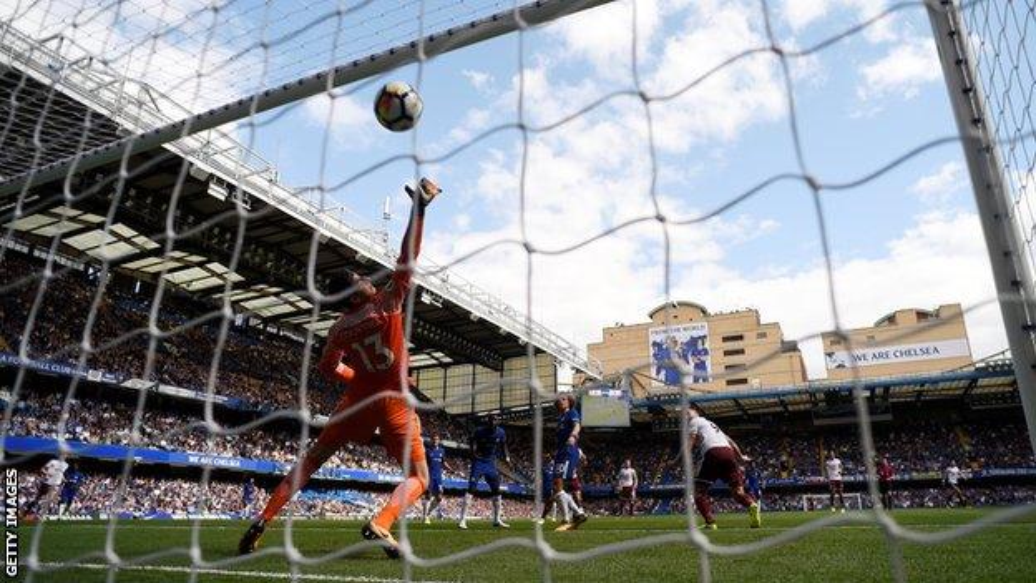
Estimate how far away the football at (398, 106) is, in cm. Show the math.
Edge pixels: (398, 81), (398, 132)
Physical size: about 30.4 cm
Size in pixels = 132 - 81 = 51 px
Focal length: about 730 px
Distance = focal length * physical size / size in pixels = 730 * 30.4 / 51 = 435.1 cm
